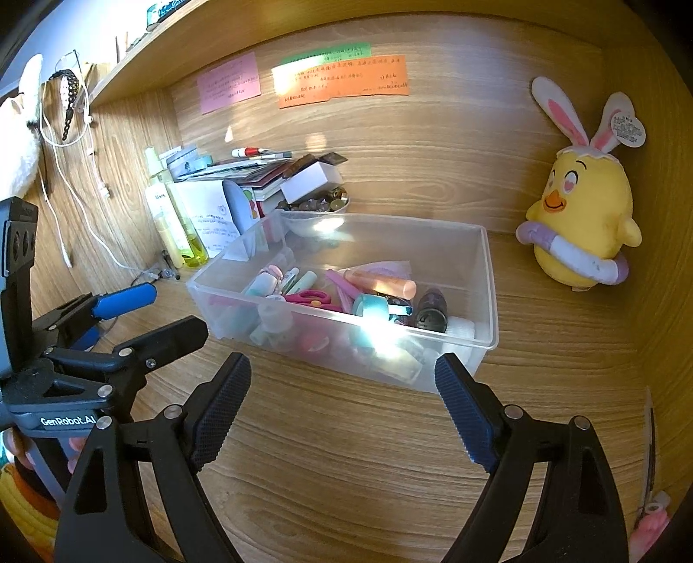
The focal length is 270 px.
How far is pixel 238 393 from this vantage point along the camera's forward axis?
0.302 feet

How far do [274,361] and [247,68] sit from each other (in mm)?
458

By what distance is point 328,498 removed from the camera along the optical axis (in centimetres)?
13.8

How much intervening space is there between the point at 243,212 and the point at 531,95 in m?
0.450

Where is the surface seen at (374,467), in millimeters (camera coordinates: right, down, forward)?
(22, 124, 153)

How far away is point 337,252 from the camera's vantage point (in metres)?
0.330

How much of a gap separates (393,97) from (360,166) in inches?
4.89

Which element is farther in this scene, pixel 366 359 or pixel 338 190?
pixel 338 190

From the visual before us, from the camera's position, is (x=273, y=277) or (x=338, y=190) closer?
(x=273, y=277)

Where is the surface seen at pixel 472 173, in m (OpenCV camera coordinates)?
(0.193, -0.168, 0.334)

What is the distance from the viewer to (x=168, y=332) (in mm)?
108

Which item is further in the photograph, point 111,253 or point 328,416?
point 111,253

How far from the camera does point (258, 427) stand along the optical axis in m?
0.186

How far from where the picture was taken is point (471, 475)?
13.4 cm

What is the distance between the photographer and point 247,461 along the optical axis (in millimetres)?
162

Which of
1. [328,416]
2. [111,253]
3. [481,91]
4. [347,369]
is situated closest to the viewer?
[328,416]

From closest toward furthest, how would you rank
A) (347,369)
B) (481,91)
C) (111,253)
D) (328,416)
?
(328,416) < (347,369) < (481,91) < (111,253)

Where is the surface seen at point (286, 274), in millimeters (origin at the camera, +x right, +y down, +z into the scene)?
(-66, -16, 319)

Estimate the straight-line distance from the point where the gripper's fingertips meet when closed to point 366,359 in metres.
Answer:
0.067

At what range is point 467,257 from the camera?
268 mm

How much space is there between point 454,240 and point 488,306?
0.120 m

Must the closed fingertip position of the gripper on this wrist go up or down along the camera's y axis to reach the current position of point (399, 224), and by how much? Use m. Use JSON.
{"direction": "up", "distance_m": 0.104}

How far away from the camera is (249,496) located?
139 millimetres

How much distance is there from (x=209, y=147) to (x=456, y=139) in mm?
454

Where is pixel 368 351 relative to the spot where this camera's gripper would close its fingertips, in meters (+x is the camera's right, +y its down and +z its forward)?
(0.018, 0.007, 0.053)

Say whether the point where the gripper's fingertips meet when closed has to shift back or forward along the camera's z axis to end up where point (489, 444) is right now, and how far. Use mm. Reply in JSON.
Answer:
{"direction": "back", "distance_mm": 71}

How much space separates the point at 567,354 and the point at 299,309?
256mm
